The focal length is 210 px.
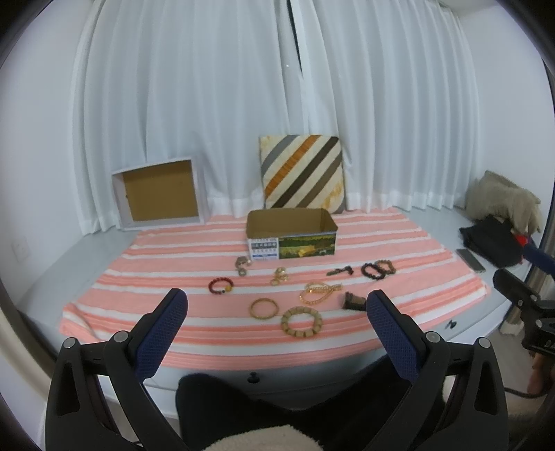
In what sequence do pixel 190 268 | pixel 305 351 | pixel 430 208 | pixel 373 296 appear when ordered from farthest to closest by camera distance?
pixel 430 208
pixel 190 268
pixel 305 351
pixel 373 296

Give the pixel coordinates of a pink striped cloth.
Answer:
(194, 333)

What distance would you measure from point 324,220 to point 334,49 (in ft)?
2.682

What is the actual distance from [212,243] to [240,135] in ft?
1.564

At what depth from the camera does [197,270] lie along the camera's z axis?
62.0cm

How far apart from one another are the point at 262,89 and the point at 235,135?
0.828ft

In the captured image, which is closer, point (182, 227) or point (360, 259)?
point (360, 259)

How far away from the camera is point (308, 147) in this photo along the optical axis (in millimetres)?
924

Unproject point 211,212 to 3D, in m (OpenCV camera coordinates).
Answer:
(-0.321, -0.083, 1.035)

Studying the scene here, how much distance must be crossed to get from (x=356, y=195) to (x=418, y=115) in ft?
1.999

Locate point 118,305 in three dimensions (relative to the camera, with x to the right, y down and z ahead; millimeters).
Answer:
(-435, 212, 447)

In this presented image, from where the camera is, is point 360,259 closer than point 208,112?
Yes

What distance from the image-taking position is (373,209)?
1056 millimetres

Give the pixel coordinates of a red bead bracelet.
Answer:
(220, 286)

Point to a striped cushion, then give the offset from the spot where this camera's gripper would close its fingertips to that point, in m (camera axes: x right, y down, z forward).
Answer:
(302, 172), offset (0.123, -0.285, 0.800)

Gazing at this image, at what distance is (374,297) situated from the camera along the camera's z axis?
0.096 meters

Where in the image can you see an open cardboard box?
(291,239)

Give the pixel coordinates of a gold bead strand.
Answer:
[319, 291]

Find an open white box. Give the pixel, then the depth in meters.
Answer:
(160, 194), 0.949 meters

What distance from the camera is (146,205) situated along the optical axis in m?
0.967

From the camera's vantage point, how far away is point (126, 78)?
0.647 metres

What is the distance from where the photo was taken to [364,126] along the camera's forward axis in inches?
33.81

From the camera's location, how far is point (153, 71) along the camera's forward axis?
0.658m
